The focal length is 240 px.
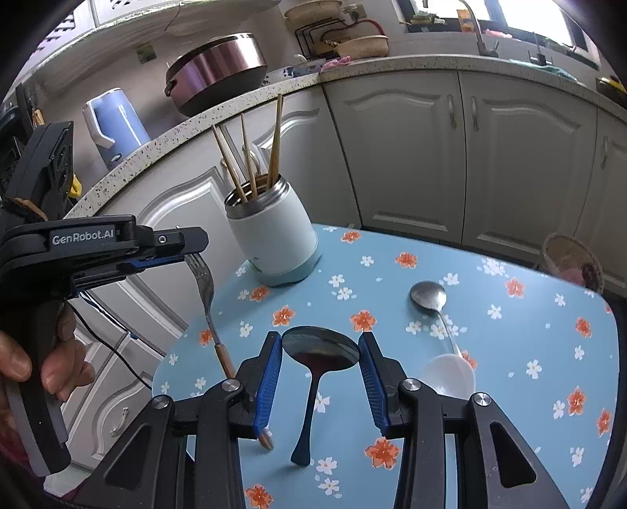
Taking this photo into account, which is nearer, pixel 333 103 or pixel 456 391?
pixel 456 391

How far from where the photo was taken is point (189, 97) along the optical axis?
1.581 feet

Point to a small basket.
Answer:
(572, 262)

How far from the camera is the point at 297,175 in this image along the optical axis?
686 mm

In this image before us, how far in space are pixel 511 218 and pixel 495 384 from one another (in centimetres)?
74.5

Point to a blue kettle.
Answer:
(114, 121)

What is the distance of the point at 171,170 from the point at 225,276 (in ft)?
0.948

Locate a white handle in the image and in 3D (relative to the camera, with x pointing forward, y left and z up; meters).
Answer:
(452, 376), at (0.185, -0.127, -0.091)

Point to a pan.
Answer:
[220,66]

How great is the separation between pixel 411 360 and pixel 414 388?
0.156 meters

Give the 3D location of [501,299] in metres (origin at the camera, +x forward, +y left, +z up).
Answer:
(0.214, -0.210, -0.025)

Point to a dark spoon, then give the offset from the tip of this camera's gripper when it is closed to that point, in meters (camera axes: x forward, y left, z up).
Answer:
(321, 348), offset (-0.014, -0.002, 0.002)

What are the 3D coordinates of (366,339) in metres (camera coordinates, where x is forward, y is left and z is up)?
(0.111, -0.024, -0.029)

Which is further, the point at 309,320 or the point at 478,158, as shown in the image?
the point at 478,158

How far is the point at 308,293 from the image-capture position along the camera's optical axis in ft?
1.017

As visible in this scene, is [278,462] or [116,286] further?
[116,286]

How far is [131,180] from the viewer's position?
315mm

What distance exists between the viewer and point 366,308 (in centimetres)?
26.8

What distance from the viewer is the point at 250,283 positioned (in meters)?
0.360

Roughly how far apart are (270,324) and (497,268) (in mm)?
299

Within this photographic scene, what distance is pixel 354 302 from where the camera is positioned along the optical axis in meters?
0.279

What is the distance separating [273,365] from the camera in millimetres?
100
